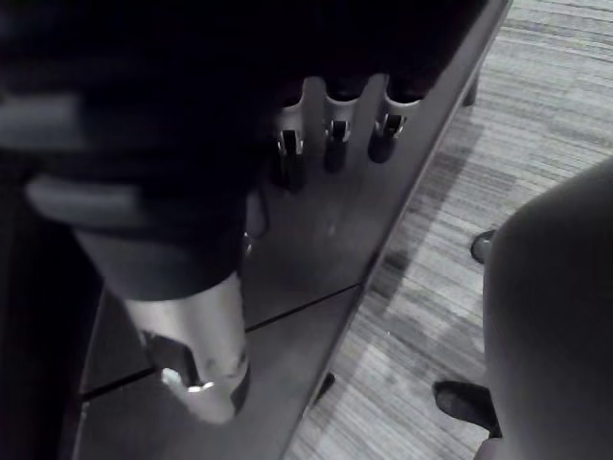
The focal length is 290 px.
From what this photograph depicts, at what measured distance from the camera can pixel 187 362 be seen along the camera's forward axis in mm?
76

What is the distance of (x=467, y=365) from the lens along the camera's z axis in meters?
0.575

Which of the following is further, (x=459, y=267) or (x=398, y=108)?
(x=459, y=267)

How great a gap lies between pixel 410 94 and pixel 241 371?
0.106 metres

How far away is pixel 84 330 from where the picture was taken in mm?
106

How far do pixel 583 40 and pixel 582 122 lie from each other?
15.4cm

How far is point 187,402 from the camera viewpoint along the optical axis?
8.5cm

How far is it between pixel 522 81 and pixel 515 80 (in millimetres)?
12

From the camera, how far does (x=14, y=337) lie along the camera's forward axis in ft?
0.297

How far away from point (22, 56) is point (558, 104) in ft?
2.395

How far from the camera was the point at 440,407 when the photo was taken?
1.918 ft

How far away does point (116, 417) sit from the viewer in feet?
0.443

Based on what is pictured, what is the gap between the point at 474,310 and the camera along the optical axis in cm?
56.8

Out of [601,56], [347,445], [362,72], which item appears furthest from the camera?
[347,445]

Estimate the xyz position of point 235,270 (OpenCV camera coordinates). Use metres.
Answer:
(-0.016, 0.008, 0.074)

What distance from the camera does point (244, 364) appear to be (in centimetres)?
9.1

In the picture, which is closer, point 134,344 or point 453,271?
point 134,344

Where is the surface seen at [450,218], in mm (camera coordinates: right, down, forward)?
(313, -43, 592)

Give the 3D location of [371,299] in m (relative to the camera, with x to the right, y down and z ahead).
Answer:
(0.171, 0.140, 0.678)

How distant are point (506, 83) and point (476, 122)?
0.084 meters

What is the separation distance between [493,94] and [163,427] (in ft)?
2.390

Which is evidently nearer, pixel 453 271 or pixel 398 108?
pixel 398 108

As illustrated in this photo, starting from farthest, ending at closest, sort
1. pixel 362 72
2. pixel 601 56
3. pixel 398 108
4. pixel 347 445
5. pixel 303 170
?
pixel 347 445, pixel 601 56, pixel 303 170, pixel 398 108, pixel 362 72
